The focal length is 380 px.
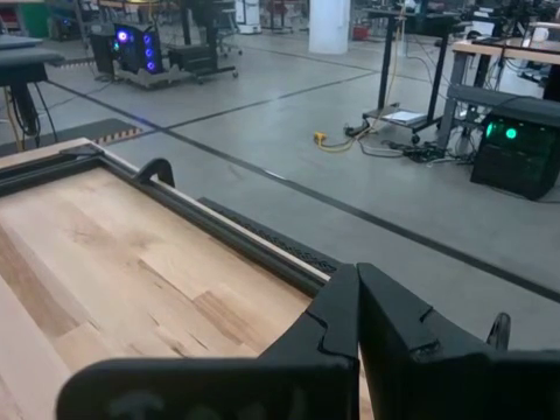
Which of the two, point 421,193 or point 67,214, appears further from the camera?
point 421,193

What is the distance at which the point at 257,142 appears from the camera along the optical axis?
123.03 inches

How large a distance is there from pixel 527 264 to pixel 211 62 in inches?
169.33

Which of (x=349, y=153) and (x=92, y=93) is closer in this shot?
(x=349, y=153)

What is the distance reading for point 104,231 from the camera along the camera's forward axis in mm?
574

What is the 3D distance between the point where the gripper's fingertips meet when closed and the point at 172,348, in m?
0.336

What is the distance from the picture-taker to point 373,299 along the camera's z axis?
3.17 inches

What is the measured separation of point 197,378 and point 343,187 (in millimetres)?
2475

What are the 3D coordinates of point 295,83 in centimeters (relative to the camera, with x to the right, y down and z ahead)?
(20.6, -157.6, 472.0)

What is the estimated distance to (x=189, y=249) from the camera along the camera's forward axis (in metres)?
0.534

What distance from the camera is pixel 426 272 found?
5.674 ft

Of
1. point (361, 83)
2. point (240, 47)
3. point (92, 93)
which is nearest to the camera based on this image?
point (92, 93)

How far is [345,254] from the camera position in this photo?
1865 mm

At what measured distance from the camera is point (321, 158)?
285.2cm

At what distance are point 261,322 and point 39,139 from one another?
129.2cm

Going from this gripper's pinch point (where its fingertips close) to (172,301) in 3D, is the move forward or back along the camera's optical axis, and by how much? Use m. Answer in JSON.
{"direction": "forward", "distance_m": 0.342}

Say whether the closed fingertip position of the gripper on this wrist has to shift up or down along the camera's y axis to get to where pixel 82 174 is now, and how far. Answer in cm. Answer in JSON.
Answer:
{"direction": "up", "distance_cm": 8.4}

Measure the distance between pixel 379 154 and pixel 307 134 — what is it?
2.256 ft

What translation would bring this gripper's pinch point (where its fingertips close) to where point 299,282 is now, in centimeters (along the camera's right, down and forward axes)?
(0.3, 7.0, 35.4)

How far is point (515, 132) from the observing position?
2.278 metres

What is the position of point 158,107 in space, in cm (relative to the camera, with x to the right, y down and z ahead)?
(-120.2, -101.7, 389.6)

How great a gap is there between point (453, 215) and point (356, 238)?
0.658 m

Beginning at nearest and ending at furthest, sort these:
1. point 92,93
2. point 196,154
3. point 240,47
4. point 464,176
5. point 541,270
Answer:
point 541,270, point 464,176, point 196,154, point 92,93, point 240,47

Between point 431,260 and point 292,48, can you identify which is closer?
point 431,260

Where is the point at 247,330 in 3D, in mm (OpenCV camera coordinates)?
(-33, 129, 409)

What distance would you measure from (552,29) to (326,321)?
3.187 m

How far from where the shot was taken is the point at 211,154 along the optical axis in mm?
2923
